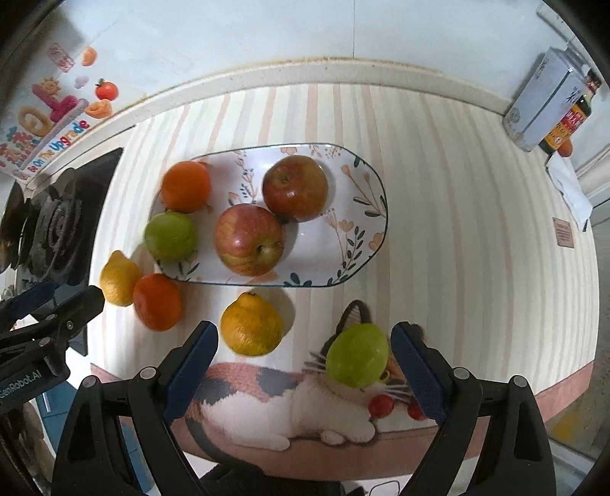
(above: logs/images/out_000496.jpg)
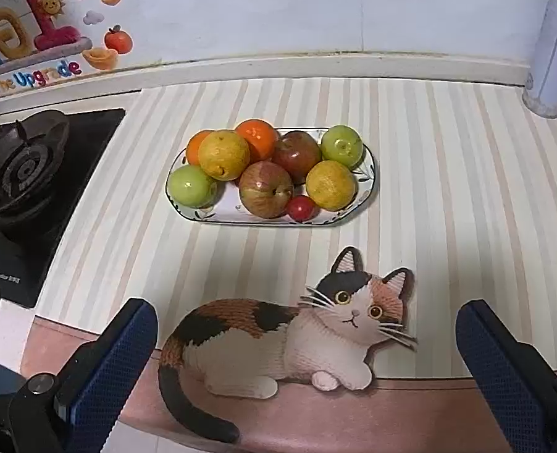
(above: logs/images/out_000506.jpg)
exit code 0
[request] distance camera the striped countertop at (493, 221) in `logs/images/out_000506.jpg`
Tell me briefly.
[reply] Estimated at 42.3 cm.
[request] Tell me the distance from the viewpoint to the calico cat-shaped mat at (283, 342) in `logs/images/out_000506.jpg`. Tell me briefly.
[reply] 39.5 cm, roughly.
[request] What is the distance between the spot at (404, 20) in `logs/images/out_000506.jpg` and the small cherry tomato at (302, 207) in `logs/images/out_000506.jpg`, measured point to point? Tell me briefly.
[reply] Just about 34.7 cm.
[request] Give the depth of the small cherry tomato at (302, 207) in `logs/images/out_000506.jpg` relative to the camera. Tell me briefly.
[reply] Depth: 43.6 cm.
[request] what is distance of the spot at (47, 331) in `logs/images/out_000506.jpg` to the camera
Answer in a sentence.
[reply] That's 44.0 cm.
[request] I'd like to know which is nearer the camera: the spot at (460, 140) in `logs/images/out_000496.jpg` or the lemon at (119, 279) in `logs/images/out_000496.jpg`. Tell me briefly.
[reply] Should be the lemon at (119, 279) in `logs/images/out_000496.jpg`.
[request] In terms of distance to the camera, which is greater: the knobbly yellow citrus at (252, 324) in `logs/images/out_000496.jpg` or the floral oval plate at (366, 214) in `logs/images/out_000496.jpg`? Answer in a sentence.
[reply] The floral oval plate is further.
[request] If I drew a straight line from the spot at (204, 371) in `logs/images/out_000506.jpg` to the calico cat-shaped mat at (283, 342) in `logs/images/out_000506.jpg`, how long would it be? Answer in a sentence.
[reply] The distance is about 9.3 cm.
